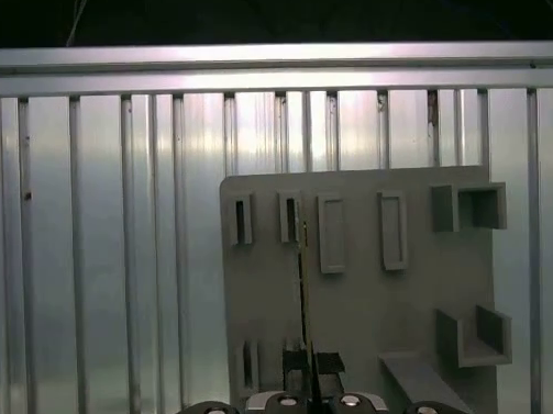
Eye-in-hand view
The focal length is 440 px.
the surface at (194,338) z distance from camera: 33.9cm
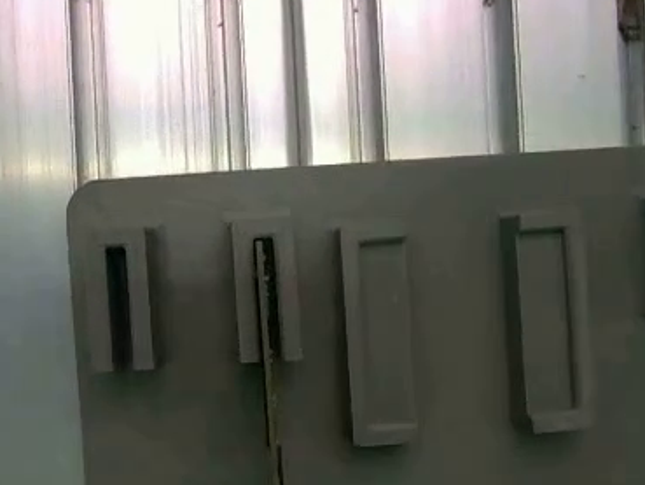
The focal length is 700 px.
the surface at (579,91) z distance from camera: 21.2cm
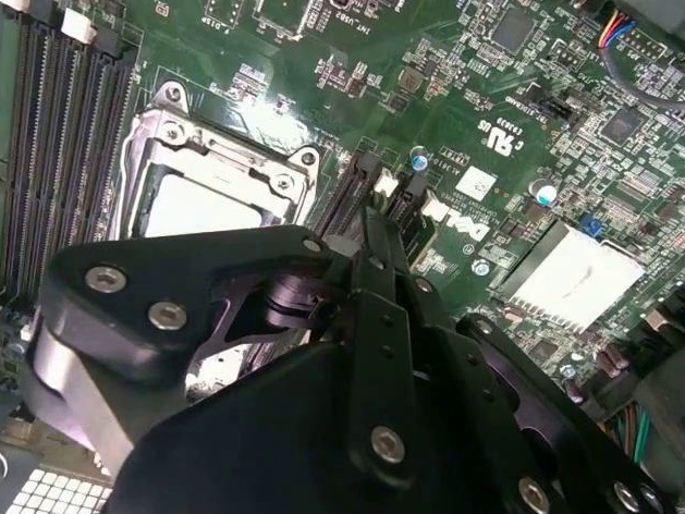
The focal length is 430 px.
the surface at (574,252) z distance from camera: 18.4cm
